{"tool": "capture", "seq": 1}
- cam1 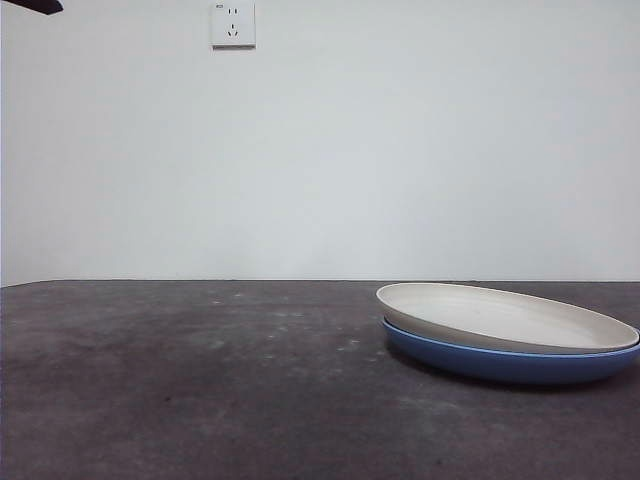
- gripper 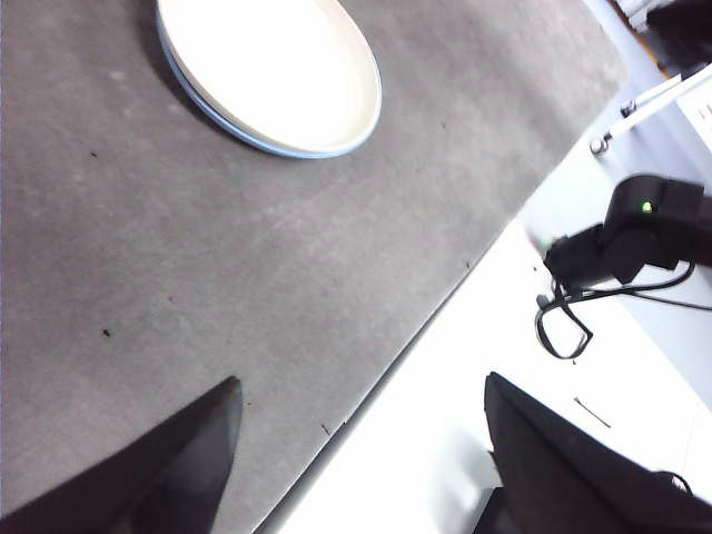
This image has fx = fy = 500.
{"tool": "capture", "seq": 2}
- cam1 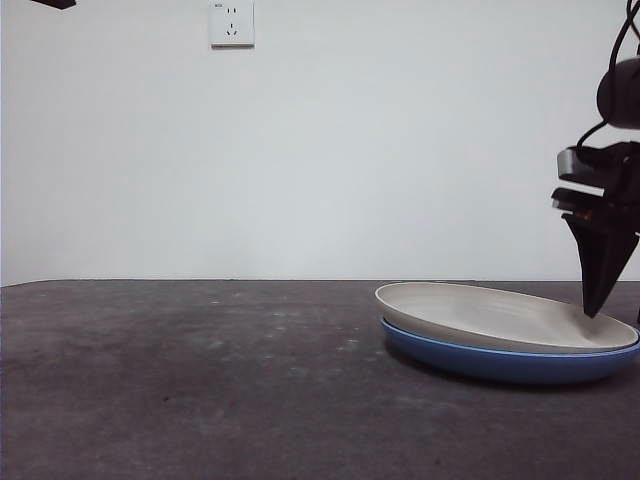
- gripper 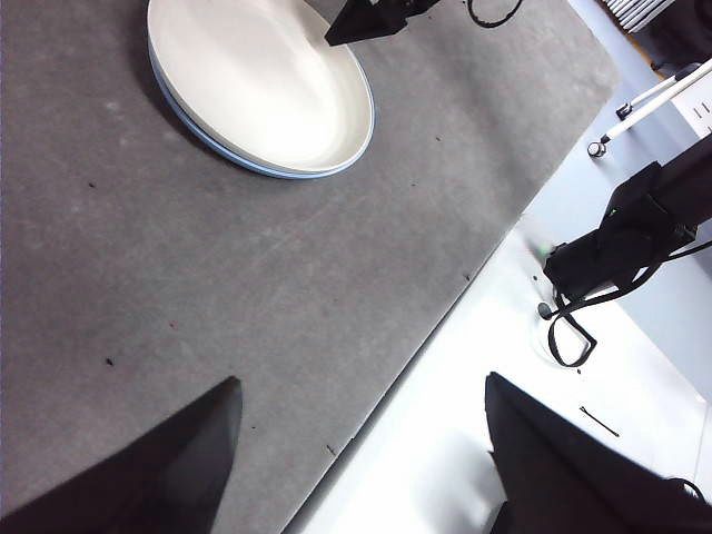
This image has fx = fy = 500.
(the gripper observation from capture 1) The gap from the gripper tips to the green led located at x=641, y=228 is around 41.2 centimetres.
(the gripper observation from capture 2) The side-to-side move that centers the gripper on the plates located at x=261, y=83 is 9.2 centimetres to the left.
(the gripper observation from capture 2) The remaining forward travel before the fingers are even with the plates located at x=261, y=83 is 37.2 centimetres.
